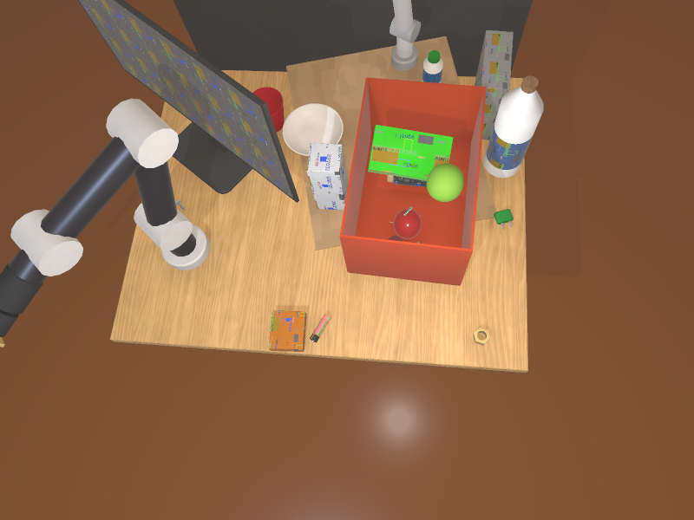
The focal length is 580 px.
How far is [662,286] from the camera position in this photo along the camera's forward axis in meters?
2.02

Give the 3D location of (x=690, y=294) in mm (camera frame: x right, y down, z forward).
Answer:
(1193, 119, 2008)

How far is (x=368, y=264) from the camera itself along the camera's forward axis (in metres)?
1.28

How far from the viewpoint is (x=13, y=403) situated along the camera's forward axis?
2049mm

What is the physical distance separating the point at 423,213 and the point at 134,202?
4.516ft

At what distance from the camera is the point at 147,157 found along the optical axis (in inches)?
39.48

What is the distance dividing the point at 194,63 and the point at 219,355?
123.7cm

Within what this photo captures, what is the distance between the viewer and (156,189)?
1.11 m

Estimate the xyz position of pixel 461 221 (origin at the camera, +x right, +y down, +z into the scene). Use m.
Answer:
(0.272, -0.091, 1.369)

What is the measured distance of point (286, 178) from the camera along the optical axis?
1224mm

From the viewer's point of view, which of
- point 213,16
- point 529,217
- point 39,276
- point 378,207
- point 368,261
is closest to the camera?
point 39,276

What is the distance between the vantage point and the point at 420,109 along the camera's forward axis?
1.34m

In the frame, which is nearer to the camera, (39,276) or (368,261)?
(39,276)

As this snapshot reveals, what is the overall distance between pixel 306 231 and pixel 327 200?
3.70 inches

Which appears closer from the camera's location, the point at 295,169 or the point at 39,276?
the point at 39,276

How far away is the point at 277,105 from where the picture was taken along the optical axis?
4.859 ft

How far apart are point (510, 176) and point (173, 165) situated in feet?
2.78

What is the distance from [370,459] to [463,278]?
85.9 centimetres

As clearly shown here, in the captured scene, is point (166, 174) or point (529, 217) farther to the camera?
point (529, 217)

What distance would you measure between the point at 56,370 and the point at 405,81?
1630 mm

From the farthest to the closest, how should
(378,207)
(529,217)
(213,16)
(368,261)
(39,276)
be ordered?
(529,217) → (213,16) → (378,207) → (368,261) → (39,276)

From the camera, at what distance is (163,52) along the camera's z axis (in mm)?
1126

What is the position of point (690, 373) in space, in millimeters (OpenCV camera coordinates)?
(1139, 378, 1918)
